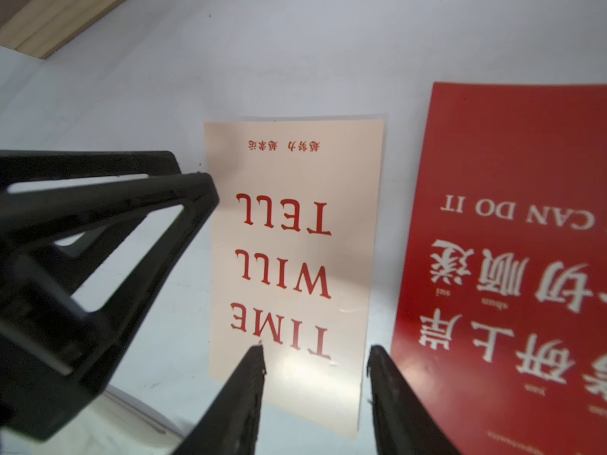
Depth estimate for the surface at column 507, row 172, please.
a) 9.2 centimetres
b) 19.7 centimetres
a
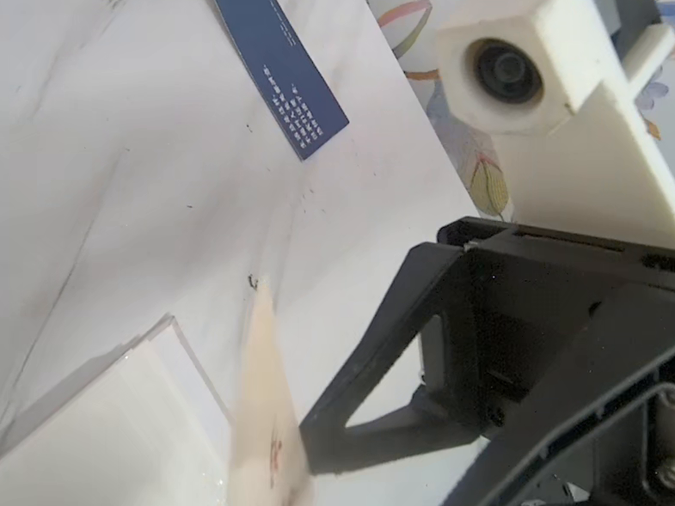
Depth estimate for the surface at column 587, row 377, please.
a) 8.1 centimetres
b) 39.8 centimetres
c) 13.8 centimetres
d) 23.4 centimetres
c
